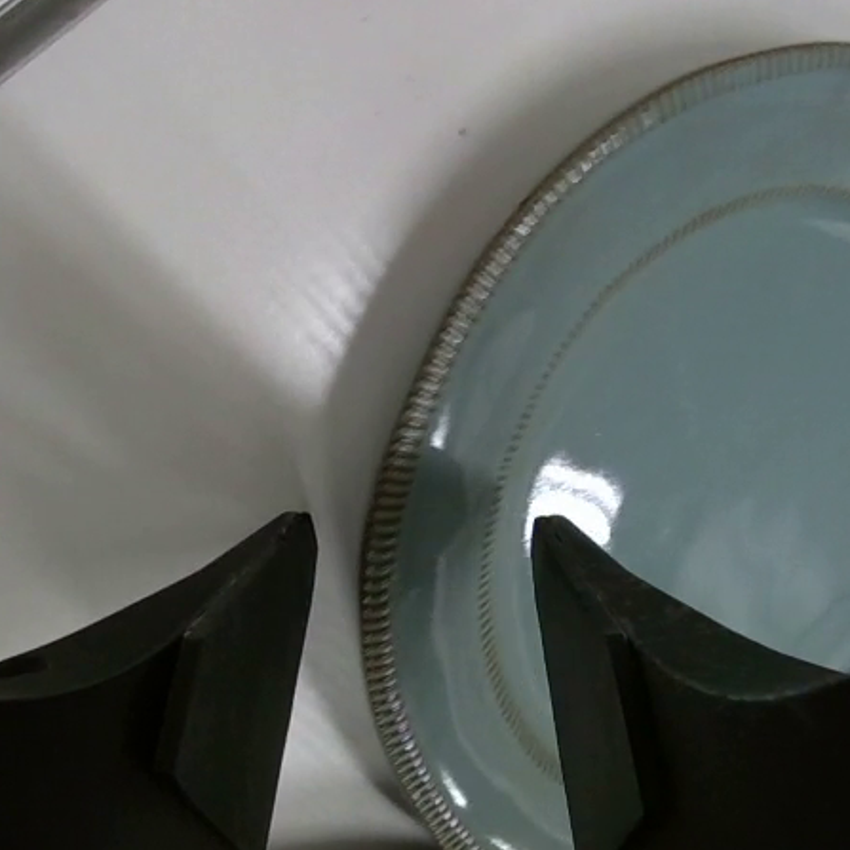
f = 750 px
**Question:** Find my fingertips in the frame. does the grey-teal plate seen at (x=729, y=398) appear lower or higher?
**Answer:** higher

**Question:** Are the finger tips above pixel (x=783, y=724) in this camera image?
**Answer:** yes

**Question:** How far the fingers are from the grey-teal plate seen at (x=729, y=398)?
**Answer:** 8.9 cm

